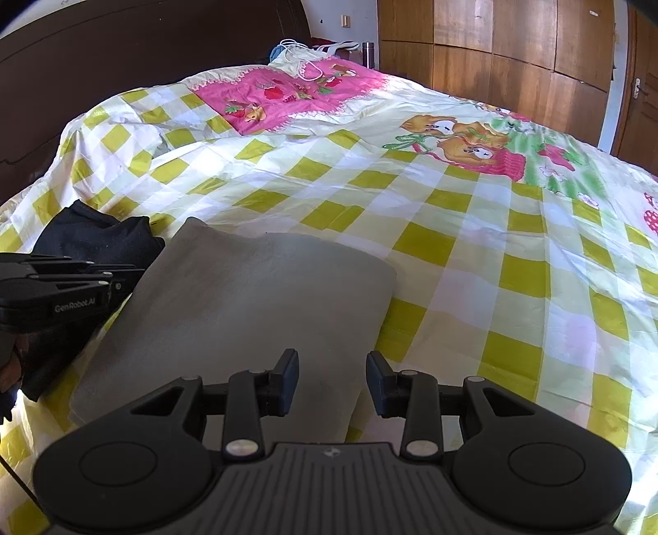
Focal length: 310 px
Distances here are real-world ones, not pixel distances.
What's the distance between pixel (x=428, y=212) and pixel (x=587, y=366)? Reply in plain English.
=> Pixel (x=428, y=212) and pixel (x=587, y=366) are 24.1 cm apart.
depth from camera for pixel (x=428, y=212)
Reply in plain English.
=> The z-distance from the camera to pixel (x=428, y=212) is 34.1 cm.
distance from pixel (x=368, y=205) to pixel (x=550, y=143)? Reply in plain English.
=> A string stretched from pixel (x=368, y=205) to pixel (x=550, y=143) would measure 61.9 cm.
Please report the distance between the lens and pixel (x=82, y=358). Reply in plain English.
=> The camera depth at pixel (x=82, y=358) is 22.7 cm.
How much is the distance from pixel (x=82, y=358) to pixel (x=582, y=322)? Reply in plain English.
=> Measured point to point, pixel (x=82, y=358) and pixel (x=582, y=322) are 47.8 cm apart.
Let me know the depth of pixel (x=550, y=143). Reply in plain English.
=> The camera depth at pixel (x=550, y=143) is 57.3 cm.
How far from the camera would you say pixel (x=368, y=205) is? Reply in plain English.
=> Pixel (x=368, y=205) lies at roughly 35.1 cm from the camera.
